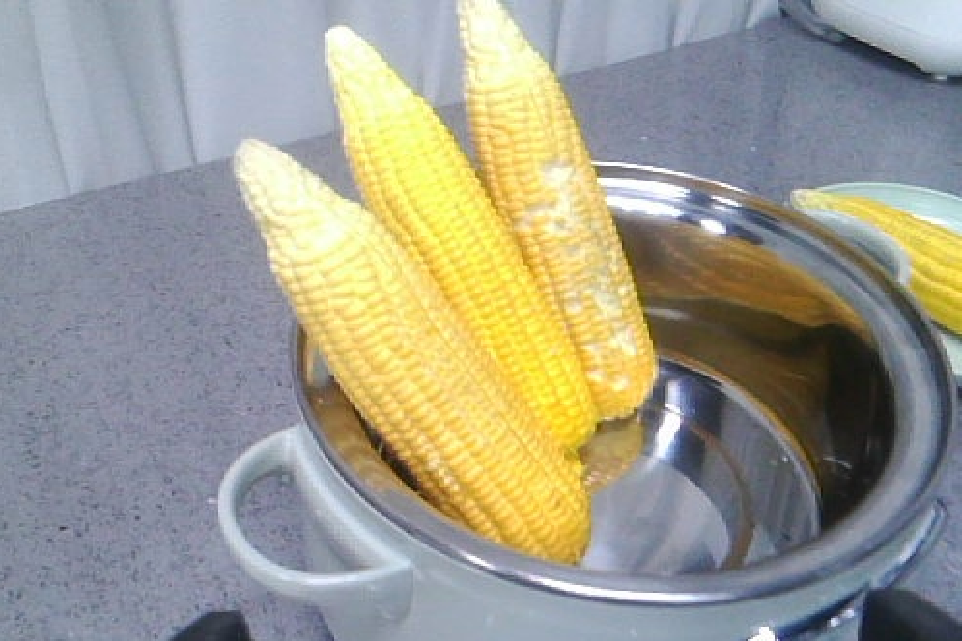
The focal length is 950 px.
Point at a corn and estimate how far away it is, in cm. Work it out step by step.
Pixel: (402, 352)
Opposite edges: (350, 399), (456, 313)
Apparent size = √((456 − 350)² + (399 − 313)²) = 136 px
Real size ≈ 4.6 cm
Distance from the camera = focal length × real size / apparent size = 950 × 4.6 / 136 = 32.1 cm
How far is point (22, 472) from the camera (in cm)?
45.9
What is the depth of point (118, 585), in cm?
41.8
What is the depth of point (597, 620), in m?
0.276
